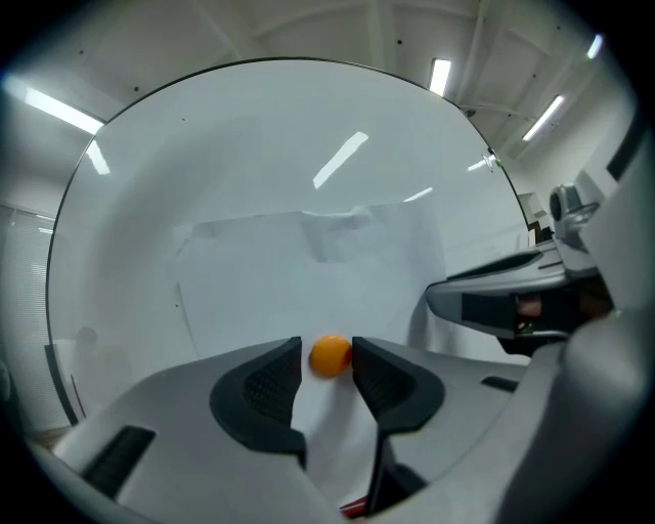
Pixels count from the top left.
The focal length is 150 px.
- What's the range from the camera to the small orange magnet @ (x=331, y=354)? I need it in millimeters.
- ~103mm
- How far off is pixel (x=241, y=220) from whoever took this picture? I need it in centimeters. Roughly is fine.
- ~11cm
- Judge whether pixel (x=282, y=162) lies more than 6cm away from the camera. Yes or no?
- Yes
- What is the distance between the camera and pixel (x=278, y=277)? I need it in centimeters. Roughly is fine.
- ~11cm
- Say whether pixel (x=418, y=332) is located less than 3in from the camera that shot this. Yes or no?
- No
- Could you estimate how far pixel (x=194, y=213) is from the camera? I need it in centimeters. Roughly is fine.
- ~11cm
